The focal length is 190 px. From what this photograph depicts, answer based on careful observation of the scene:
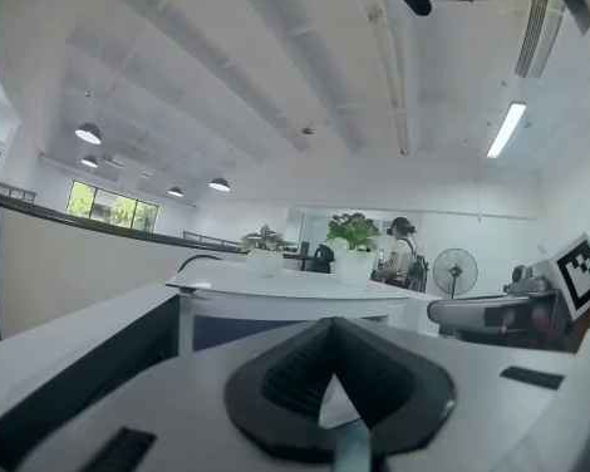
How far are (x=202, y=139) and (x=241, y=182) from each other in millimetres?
1605

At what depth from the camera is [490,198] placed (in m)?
2.34

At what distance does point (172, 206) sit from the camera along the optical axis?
18.741ft

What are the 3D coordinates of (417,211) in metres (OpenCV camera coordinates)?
(2.319, -0.445, 3.105)

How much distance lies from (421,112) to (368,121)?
96.9 cm

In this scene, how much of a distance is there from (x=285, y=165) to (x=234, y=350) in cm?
505.6

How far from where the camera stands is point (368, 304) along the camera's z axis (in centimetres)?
25.9

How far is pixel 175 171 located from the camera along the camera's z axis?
571.0cm

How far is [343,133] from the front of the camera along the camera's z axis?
329.4 centimetres

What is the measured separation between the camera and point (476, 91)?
1.35 m

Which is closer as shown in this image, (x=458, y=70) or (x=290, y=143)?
(x=458, y=70)

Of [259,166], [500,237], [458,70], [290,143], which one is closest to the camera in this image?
[458,70]

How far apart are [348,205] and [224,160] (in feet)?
12.48

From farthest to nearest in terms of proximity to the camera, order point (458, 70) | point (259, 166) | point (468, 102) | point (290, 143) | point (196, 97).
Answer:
point (259, 166), point (290, 143), point (196, 97), point (468, 102), point (458, 70)

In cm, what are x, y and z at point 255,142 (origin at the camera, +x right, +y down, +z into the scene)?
(-104.9, -232.0, 444.0)

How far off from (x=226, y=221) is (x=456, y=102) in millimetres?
5909

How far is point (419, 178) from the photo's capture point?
10.157 feet

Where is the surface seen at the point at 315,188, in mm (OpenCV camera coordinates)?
(467, -1097, 4287)

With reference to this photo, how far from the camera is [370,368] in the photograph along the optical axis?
0.07 meters

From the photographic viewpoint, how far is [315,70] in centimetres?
217.6

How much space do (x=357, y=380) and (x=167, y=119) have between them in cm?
531.0

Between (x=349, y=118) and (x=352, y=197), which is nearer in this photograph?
(x=349, y=118)
